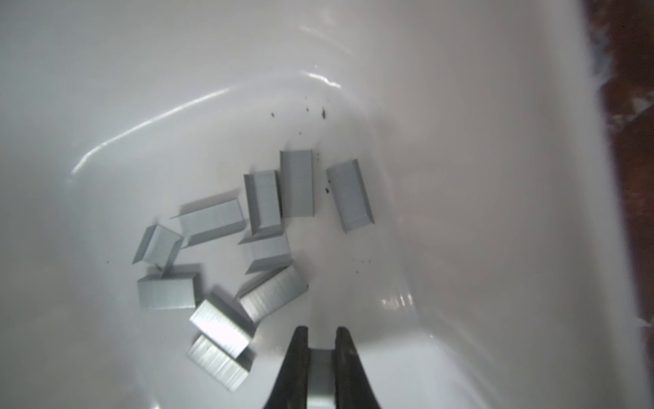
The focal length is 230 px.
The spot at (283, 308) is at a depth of 10.2 cm.
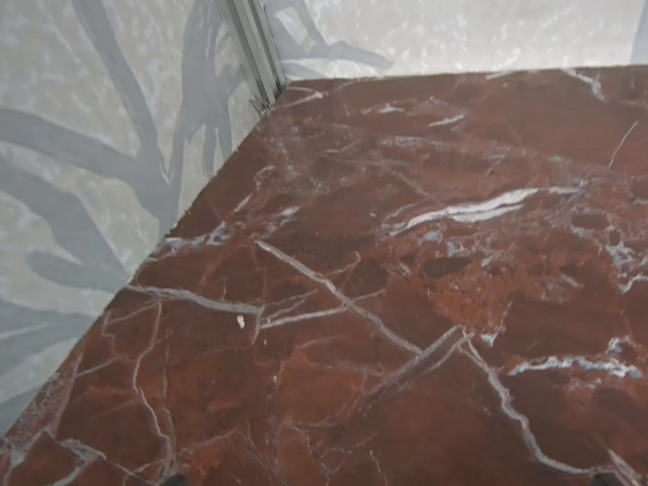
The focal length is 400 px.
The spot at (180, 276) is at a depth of 27.9 cm.
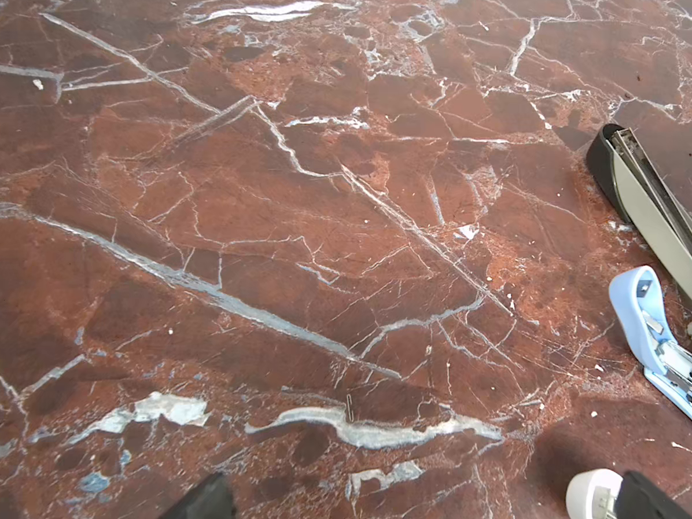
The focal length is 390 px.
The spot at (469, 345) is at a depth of 21.0 cm.
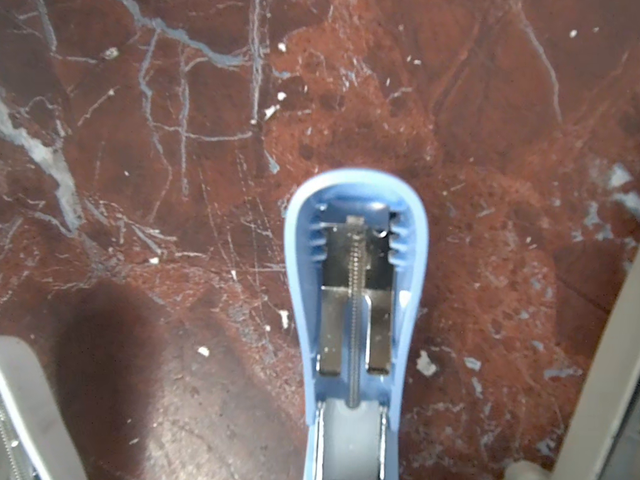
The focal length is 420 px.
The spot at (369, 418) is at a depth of 9.8 cm.
